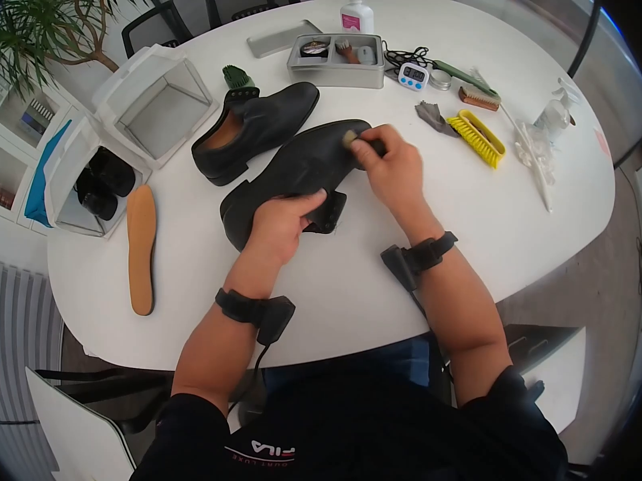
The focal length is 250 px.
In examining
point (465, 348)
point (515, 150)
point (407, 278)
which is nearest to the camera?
point (465, 348)

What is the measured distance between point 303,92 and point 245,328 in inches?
17.48

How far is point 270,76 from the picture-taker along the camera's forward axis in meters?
0.508

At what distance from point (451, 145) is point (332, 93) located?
0.269 meters

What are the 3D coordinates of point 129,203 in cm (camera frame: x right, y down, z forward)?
(-44.0, -8.4, 44.0)

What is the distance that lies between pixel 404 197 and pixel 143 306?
1.625 ft

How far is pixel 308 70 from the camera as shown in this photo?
446 millimetres

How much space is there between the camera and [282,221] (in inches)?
11.88

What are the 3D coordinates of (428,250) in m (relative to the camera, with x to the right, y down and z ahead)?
(0.139, 0.014, 0.297)

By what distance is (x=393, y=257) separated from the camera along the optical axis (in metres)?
0.335

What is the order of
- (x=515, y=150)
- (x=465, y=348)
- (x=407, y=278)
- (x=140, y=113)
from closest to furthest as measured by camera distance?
(x=465, y=348) → (x=407, y=278) → (x=515, y=150) → (x=140, y=113)

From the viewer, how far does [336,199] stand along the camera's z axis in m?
0.376

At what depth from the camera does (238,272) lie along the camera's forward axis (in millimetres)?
301

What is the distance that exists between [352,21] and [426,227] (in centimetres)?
55.9

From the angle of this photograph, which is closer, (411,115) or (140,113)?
(411,115)

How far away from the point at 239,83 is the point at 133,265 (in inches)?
18.91

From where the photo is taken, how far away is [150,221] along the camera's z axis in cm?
42.5

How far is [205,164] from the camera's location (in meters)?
0.400

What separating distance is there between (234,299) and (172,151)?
1.328 feet

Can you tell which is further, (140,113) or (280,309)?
(140,113)

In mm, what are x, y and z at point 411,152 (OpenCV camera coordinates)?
(117, -111, 287)

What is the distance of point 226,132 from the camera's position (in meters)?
0.396
